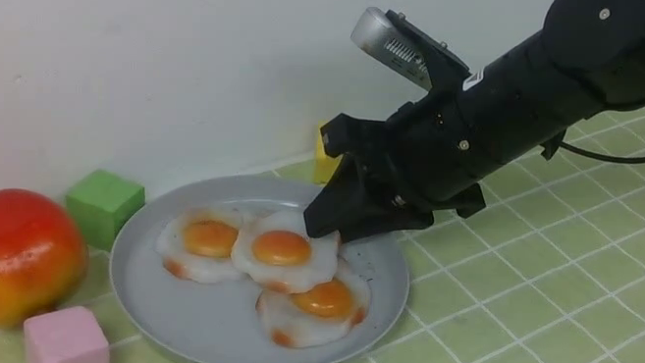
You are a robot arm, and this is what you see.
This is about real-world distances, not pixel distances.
Measured point to point, point (218, 128) and point (431, 124) are 18cm apart.
Measured point to point, point (76, 115) and point (639, 9) are 34cm apart.
Measured in 3D, the distance from point (215, 138) to point (111, 143) is 8cm.
Point (215, 138) appears at a camera distance of 65cm.
Comparing how far point (111, 143) and point (431, 124) are from the camera, the nearer is point (431, 124).
Given point (218, 128) and point (24, 339), the farther one from the lens is point (218, 128).
